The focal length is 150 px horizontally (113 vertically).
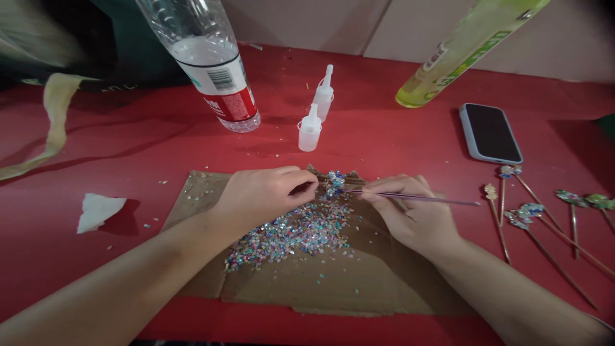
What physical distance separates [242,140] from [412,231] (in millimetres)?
273

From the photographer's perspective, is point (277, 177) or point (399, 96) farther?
point (399, 96)

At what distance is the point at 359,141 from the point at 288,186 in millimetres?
174

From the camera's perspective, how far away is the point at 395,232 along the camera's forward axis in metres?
0.15

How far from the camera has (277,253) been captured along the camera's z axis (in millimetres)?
177

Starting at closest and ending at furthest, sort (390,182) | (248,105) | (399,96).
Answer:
(390,182) → (248,105) → (399,96)

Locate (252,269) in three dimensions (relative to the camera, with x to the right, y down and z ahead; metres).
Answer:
(-0.055, 0.139, 0.169)

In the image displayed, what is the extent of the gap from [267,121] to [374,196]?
23.9 cm

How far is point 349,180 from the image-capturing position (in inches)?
8.75

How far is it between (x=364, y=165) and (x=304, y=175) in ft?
0.41

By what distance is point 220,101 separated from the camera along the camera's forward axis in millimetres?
186

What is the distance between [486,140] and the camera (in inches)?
13.95

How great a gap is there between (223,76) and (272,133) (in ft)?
0.39

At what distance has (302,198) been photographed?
17.7 centimetres

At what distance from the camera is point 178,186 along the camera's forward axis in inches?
8.35

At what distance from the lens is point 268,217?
0.16 metres

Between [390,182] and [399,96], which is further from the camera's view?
[399,96]

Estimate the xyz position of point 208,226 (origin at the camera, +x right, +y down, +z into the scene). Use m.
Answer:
(-0.087, 0.064, 0.142)

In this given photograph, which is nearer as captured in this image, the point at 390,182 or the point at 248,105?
the point at 390,182

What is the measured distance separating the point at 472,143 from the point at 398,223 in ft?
0.89

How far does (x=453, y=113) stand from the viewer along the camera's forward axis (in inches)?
12.24

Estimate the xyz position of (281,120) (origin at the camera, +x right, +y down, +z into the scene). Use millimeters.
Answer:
(-38, -132, 280)

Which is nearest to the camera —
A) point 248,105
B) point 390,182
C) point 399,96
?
point 390,182
